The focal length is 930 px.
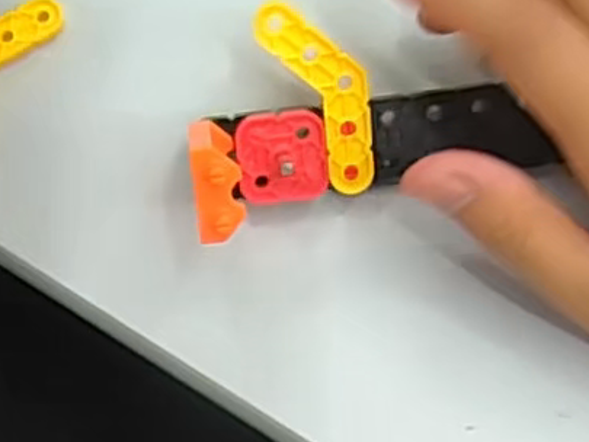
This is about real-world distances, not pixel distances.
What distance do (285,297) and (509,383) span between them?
6.7 cm

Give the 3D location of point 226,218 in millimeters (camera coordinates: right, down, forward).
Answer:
(-17, -1, 231)

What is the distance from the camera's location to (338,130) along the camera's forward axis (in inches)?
10.46

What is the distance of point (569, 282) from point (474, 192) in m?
0.032

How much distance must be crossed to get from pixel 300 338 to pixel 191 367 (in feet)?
0.109

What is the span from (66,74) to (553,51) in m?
0.140

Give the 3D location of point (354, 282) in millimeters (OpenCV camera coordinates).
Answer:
(17, 18, 278)

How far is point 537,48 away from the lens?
0.745ft

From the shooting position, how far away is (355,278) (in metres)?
0.278

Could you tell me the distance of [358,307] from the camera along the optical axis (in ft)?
0.910

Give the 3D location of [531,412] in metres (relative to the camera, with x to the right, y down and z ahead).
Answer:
(0.066, 0.054, 0.277)

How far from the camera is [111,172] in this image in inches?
11.00

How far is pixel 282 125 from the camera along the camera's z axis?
0.867 ft

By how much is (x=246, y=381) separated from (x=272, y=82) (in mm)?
90

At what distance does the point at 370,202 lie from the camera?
28.2 centimetres

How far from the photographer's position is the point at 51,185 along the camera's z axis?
279 millimetres

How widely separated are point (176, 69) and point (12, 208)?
66 mm

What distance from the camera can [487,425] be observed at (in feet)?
0.910
